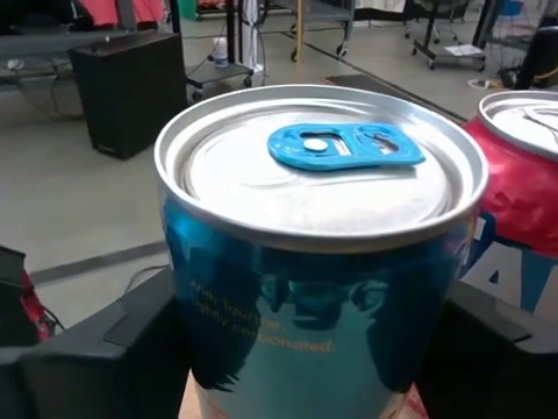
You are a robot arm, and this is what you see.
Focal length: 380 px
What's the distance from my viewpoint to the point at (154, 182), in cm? 189.9 cm.
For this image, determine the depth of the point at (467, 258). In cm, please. 11.1 cm.
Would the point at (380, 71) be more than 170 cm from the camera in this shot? Yes.
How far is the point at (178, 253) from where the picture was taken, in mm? 63 mm.
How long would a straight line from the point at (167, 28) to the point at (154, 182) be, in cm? 151.6 cm.
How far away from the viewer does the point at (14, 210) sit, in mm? 1679 mm.
